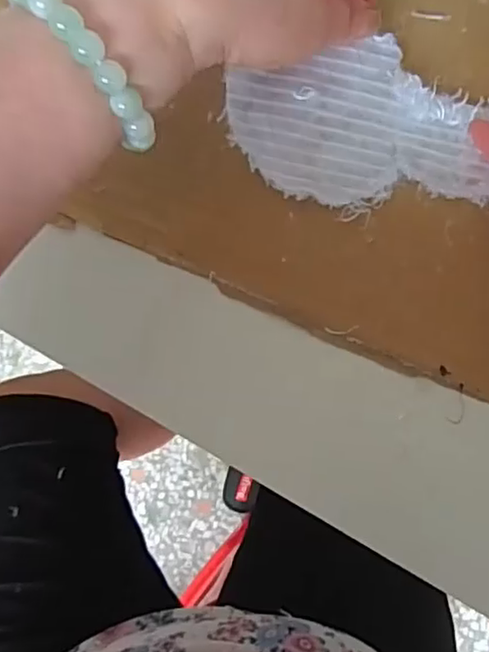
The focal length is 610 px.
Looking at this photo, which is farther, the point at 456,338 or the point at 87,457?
the point at 87,457

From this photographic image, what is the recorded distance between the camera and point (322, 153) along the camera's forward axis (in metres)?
0.281

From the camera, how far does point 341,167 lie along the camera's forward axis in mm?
277

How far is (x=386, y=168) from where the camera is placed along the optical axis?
0.895ft

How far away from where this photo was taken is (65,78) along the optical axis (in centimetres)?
20.5

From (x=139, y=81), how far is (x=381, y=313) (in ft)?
0.430

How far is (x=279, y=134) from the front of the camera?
0.285 meters

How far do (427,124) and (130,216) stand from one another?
0.144 metres

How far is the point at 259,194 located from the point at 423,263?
0.081 m

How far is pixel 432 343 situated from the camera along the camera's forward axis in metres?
0.258

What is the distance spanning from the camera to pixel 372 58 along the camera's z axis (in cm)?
28.6

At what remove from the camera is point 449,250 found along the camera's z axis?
0.860 feet

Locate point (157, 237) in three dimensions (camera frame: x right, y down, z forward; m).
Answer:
(-0.036, -0.040, 0.291)

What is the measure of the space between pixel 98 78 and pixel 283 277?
0.359ft

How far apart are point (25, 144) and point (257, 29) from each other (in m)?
0.091

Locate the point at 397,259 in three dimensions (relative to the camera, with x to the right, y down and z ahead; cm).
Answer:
(7.0, -3.0, 26.5)

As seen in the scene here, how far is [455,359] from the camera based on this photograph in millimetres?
254

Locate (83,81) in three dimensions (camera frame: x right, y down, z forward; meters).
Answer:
(-0.048, -0.077, 0.208)

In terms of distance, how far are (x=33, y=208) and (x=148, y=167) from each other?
0.092 m
